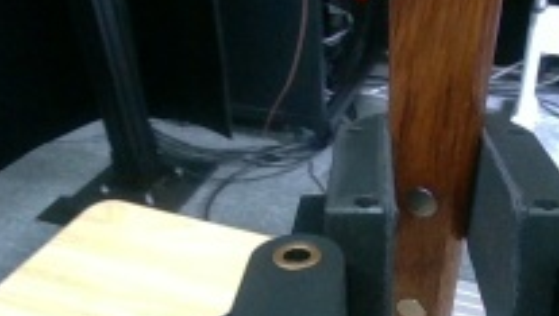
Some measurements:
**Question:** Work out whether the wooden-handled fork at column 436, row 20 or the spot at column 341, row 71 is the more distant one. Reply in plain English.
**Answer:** The spot at column 341, row 71 is further away.

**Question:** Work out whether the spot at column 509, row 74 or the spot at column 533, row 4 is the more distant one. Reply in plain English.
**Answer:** The spot at column 509, row 74 is further away.

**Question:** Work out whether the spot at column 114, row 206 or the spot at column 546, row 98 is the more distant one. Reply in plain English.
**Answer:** The spot at column 546, row 98 is further away.

